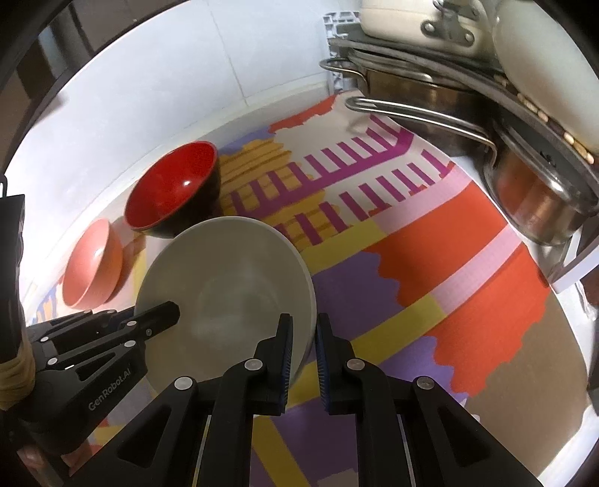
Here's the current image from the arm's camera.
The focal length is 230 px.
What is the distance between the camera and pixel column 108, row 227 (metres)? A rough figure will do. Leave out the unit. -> 0.20
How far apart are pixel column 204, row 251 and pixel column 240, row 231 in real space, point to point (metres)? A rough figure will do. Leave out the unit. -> 0.03
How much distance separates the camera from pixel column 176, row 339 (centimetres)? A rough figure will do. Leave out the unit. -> 15
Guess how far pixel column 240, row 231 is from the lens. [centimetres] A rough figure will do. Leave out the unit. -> 15
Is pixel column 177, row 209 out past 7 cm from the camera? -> yes
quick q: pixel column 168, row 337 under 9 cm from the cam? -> no
